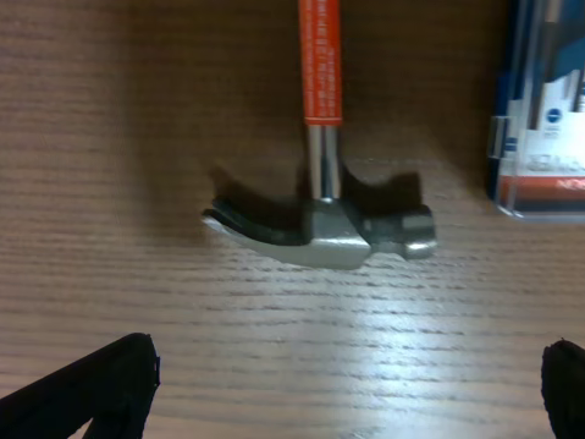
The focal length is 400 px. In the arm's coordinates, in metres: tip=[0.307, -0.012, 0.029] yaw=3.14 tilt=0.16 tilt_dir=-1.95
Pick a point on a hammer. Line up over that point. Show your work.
Hammer: pixel (340, 236)
Where the gripper would land: (342, 282)
Gap right in the picture ≈ -0.002 m
Gap up in the picture ≈ 0.022 m
Picture right, in the arm's axes = (cos(yaw), sin(yaw)) = (cos(3.14), sin(3.14)) = (-1.000, 0.002)
Picture up, in the arm's axes = (-sin(yaw), cos(yaw)) = (-0.002, -1.000)
Move = gap right * picture right + gap up * picture up = -0.002 * (-1.000, 0.002) + 0.022 * (-0.002, -1.000) = (0.002, -0.022) m
Goal = tip + move = (0.307, -0.012) + (0.002, -0.022) = (0.309, -0.034) m
Length of the move = sqrt(0.002^2 + (-0.022)^2) = 0.022 m
Lined up before the move (within 0.02 m)? 0.022 >= 0.02, so no
